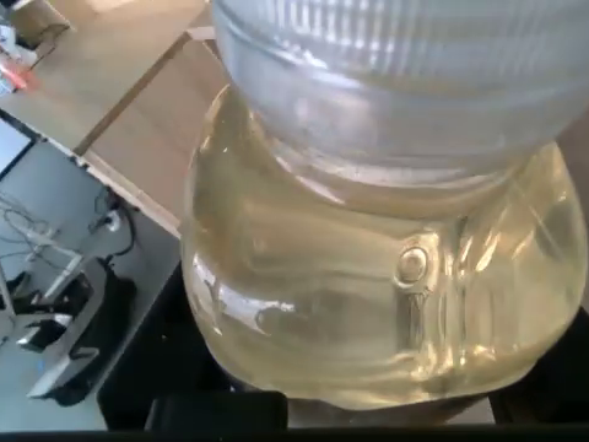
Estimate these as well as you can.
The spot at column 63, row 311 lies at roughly 1.82 metres from the camera.
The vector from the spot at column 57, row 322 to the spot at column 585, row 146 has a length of 1.98 metres.
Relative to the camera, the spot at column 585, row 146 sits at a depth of 0.43 metres.
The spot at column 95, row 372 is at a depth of 1.66 metres.
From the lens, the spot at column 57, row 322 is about 1.77 metres away.
